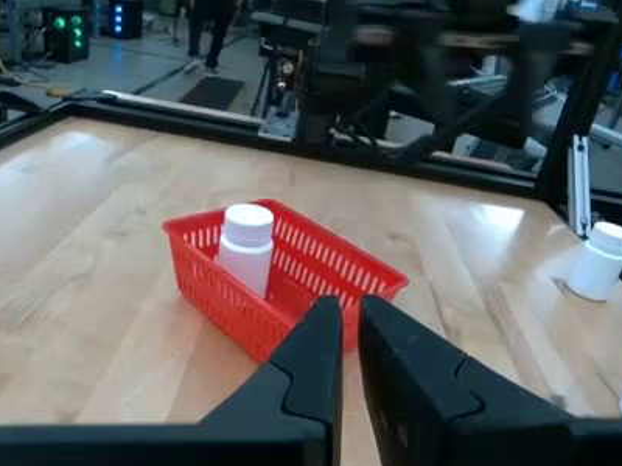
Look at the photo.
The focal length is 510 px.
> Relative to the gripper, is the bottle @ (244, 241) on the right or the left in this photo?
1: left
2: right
1
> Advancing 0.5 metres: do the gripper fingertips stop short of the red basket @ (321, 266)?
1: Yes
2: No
2
